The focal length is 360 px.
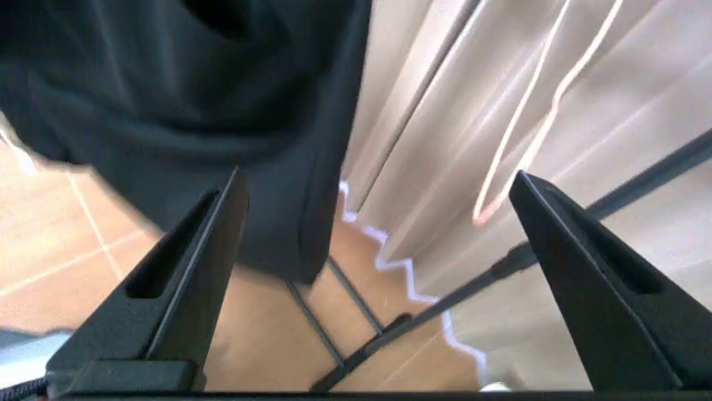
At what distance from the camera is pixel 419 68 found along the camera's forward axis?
2.814 feet

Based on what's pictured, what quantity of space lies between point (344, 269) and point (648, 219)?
2.744ft

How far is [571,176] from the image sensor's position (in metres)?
0.73

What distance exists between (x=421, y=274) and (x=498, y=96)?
0.71m

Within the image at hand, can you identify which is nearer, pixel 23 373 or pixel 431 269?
pixel 23 373

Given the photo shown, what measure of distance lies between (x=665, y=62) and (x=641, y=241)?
0.33 metres

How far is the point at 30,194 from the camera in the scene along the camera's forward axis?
3.532 ft

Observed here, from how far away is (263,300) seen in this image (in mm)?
1108

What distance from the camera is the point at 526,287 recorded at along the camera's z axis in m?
1.00

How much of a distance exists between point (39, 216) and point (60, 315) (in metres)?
0.31

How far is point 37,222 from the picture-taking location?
3.428ft

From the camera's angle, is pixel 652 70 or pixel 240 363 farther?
pixel 240 363

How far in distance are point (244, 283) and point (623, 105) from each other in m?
1.04

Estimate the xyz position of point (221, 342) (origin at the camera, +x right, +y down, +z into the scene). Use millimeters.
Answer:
(-376, 415, 1024)

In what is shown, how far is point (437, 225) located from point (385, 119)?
14.53 inches

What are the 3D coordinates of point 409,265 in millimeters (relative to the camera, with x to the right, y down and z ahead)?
(203, 245, 1302)

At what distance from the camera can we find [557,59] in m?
0.64

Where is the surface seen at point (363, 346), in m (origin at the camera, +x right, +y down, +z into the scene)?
(0.030, 0.464, 1.117)

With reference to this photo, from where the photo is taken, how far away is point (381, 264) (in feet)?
4.18

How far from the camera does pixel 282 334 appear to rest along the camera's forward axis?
3.525 ft

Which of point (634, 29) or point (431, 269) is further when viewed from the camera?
point (431, 269)
